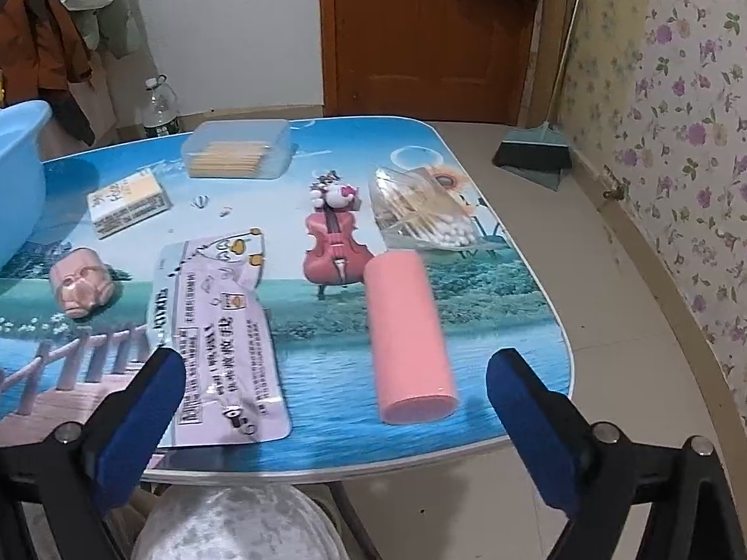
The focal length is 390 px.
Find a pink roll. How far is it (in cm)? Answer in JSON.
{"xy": [414, 378], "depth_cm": 14.9}
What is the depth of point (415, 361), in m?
0.155
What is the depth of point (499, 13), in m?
1.293
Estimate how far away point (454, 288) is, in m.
0.226
